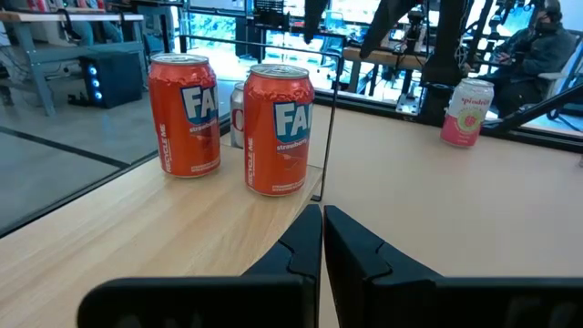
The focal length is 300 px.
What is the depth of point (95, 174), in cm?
185.3
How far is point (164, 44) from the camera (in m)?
3.64
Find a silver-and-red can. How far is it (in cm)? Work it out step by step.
Position in the image: (472, 97)
Edges: (455, 145), (479, 79)
Span in pixels = √((479 - 455)² + (145 - 79)²) = 70 px
True span ≈ 13.3 cm
Distance = focal length × true span / span in pixels = 300 × 13.3 / 70 = 57.0 cm
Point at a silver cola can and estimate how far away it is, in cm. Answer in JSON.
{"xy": [235, 104], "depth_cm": 39.2}
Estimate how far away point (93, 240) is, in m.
0.23
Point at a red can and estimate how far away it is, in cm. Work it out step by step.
Position in the image: (183, 78)
Edges: (153, 117), (217, 112)
Span in pixels = √((217 - 153)² + (117 - 112)²) = 64 px
True span ≈ 6.3 cm
Distance = focal length × true span / span in pixels = 300 × 6.3 / 64 = 29.5 cm
